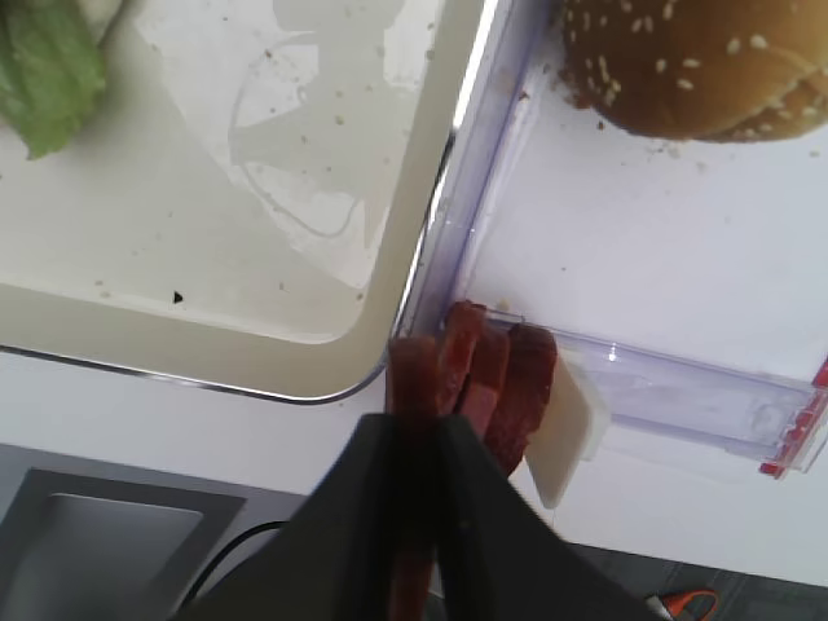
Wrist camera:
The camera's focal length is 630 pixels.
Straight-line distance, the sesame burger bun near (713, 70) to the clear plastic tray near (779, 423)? Around 20.1 cm
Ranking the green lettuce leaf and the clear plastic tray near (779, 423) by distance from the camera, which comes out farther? The clear plastic tray
